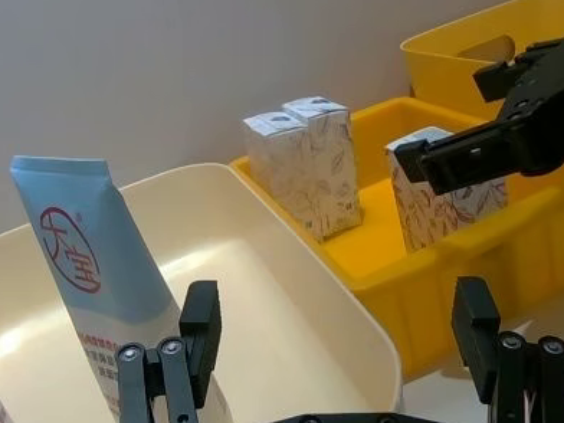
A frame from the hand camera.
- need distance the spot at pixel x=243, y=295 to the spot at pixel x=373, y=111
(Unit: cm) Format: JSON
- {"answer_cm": 20.2}
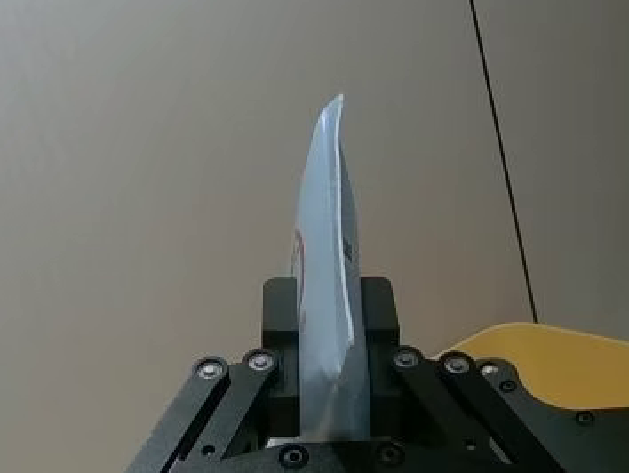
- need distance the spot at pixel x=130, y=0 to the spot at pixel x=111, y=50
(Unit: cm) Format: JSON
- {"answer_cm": 3.6}
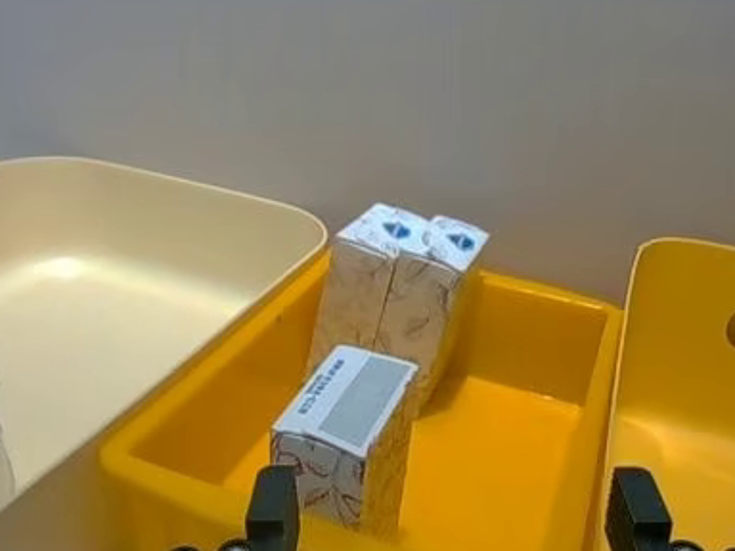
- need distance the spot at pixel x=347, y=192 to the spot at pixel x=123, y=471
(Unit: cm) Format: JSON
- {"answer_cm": 25.6}
